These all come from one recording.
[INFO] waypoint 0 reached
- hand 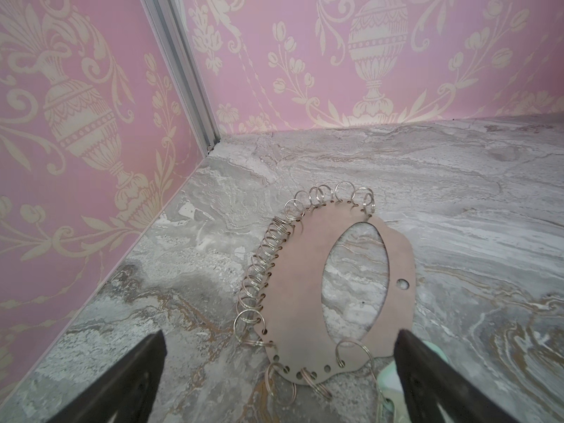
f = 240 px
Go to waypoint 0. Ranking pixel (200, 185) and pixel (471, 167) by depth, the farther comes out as pixel (200, 185).
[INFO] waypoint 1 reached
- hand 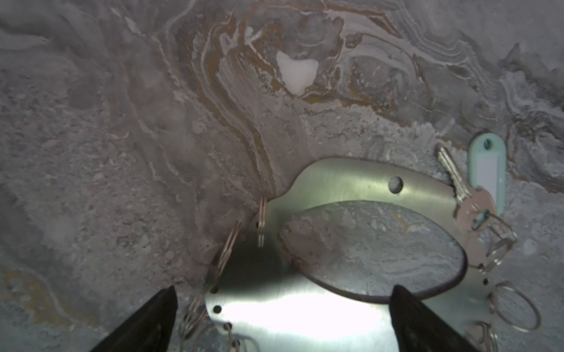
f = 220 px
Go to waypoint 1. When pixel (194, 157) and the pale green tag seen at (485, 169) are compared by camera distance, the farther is the pale green tag seen at (485, 169).
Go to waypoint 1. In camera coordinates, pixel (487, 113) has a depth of 128 mm.
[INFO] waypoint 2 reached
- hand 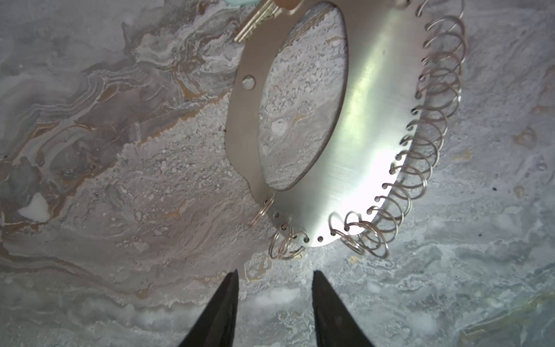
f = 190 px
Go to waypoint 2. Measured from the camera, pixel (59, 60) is 126 mm away.
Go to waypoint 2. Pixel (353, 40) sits 125 mm from the camera.
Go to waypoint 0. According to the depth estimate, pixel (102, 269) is 311 mm from the camera.
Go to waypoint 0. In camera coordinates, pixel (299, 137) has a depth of 403 mm.
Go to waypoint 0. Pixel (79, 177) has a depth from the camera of 280 mm.
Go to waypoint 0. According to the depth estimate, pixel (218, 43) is 400 mm from the camera.
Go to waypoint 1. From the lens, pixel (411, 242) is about 127 mm away.
